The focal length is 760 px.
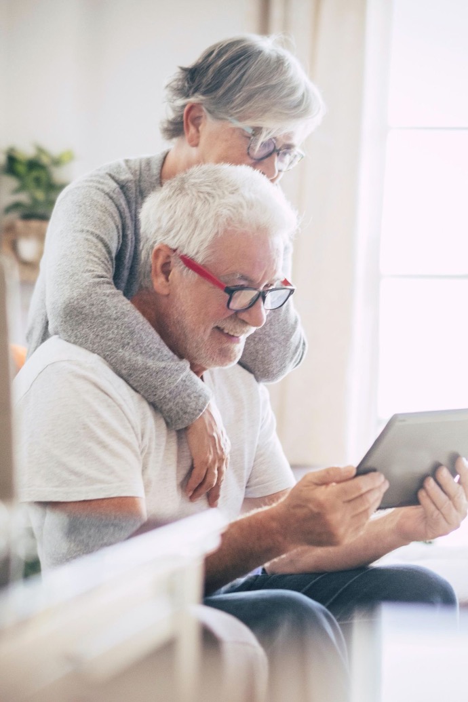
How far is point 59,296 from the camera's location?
128 centimetres

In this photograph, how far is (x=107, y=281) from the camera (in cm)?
132

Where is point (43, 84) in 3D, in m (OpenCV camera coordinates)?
(-0.85, -1.19, 3.37)

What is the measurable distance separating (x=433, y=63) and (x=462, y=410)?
2567 mm

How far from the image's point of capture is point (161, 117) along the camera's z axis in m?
3.34

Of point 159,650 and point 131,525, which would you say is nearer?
point 159,650

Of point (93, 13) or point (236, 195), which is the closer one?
point (236, 195)

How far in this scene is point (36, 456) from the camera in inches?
41.6

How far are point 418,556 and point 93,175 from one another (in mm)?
1860

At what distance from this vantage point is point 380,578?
50.0 inches

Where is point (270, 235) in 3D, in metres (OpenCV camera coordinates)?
(0.06, -0.20, 1.30)

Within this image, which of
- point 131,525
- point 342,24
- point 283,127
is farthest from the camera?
point 342,24

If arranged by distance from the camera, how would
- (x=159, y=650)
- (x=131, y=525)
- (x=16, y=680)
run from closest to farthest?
1. (x=16, y=680)
2. (x=159, y=650)
3. (x=131, y=525)

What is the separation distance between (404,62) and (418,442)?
2.62 metres

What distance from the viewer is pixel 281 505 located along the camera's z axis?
3.63ft

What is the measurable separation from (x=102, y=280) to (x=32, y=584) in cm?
75

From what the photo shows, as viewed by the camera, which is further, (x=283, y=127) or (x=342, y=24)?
(x=342, y=24)

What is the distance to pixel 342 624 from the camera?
1022 mm

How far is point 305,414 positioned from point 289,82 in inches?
71.4

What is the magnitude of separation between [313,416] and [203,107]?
1789mm

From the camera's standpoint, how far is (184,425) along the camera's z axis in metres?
1.22

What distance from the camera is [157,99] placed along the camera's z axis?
338cm

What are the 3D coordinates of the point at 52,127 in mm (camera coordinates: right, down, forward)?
(-809, -998, 3369)
